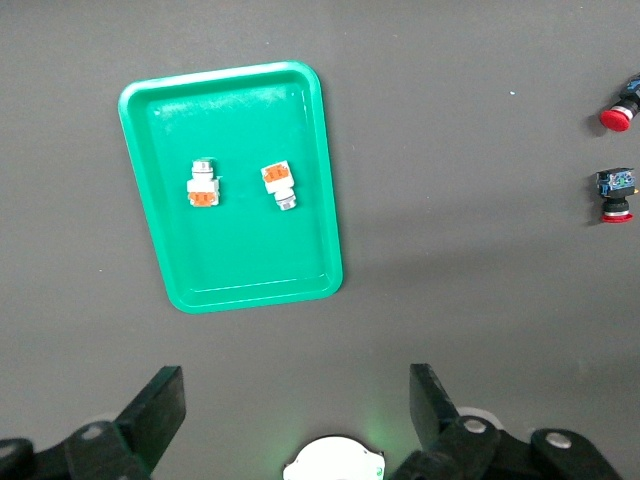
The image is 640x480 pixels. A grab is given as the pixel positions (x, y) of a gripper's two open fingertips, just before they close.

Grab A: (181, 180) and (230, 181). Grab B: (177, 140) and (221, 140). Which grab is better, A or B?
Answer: A

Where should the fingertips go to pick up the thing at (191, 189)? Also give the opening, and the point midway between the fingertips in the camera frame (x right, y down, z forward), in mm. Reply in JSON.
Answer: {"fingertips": [[184, 181], [226, 181]], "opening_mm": 59, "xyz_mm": [-167, -89, 550]}

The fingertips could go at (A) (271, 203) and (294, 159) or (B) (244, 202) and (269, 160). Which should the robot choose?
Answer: A

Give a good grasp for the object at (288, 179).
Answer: [[263, 192], [301, 178]]

